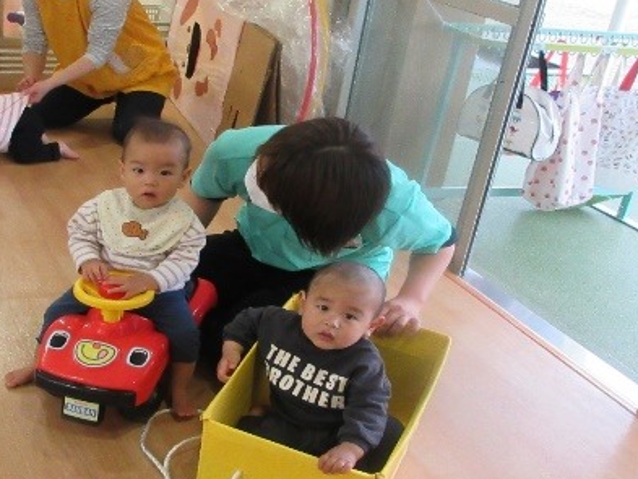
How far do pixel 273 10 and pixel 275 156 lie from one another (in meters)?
1.72

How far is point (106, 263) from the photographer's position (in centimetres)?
178

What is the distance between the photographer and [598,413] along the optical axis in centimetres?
213

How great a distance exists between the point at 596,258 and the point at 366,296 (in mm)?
1920

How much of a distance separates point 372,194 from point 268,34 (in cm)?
156

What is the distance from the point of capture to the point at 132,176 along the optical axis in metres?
1.73

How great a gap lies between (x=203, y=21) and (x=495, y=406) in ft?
6.32

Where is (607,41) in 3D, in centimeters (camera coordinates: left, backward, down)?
(-99, -317, -68)

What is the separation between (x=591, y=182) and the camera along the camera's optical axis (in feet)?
10.5

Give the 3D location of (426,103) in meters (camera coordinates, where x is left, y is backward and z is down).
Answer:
(-0.36, -3.05, -0.46)

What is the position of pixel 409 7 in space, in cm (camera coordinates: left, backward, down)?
(-30, -302, -78)

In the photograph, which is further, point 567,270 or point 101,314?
point 567,270

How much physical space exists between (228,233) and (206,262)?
0.14 m

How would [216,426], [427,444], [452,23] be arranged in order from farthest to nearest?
[452,23] > [427,444] > [216,426]

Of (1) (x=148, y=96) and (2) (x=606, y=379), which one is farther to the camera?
(1) (x=148, y=96)

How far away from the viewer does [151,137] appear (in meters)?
1.73

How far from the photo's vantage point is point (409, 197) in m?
1.84

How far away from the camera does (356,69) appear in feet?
10.8

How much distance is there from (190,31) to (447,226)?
1.88 metres

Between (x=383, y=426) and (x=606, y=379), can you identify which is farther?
(x=606, y=379)

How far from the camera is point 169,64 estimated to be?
343cm

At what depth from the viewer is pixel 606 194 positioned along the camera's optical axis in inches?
135

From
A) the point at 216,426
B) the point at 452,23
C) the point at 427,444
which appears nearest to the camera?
the point at 216,426
